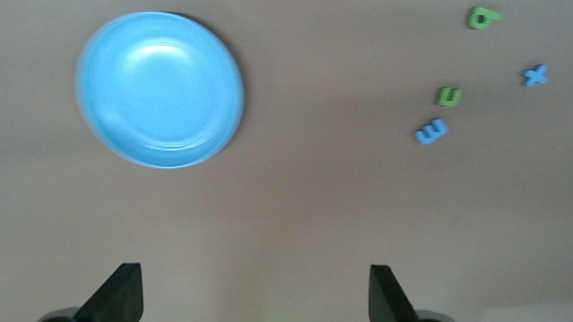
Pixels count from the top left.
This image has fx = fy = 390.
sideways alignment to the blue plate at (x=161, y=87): left 14.3 centimetres
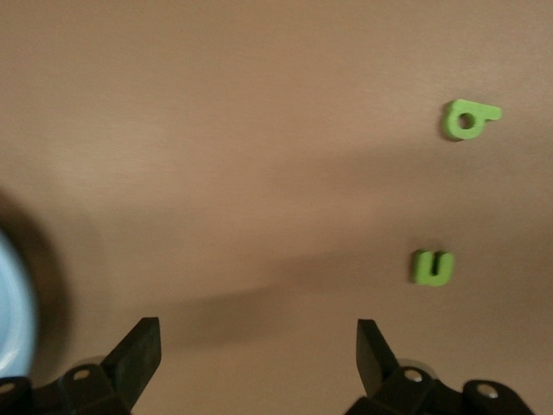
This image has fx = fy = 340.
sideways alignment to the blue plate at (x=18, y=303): left 15.7 centimetres
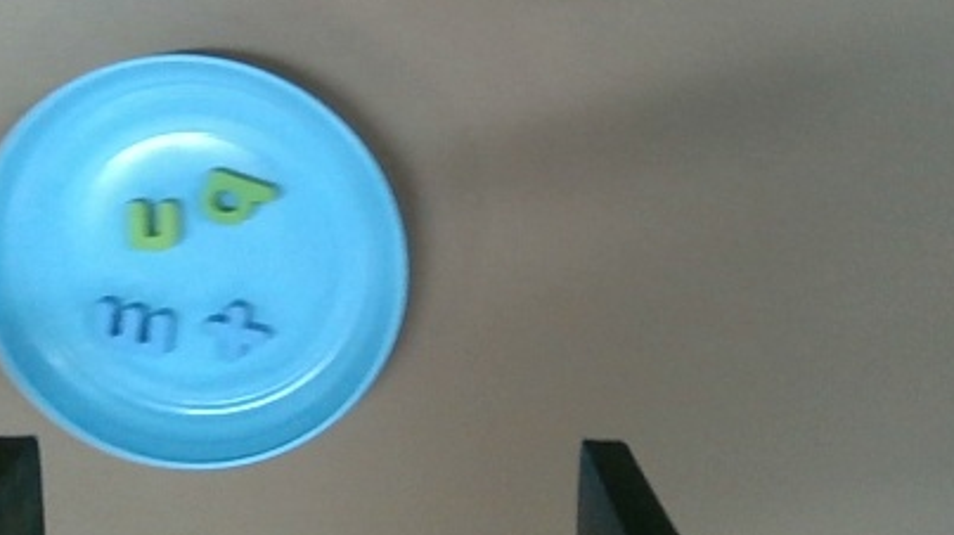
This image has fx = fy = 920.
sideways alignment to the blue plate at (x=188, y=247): left 7.6 centimetres
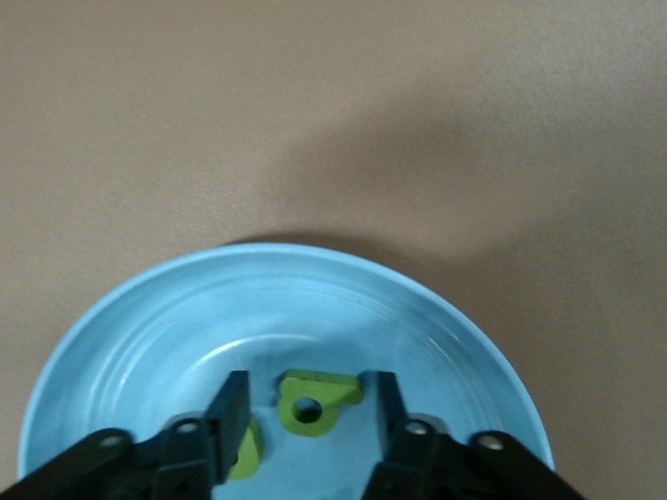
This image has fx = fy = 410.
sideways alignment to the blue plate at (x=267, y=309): left 1.7 centimetres
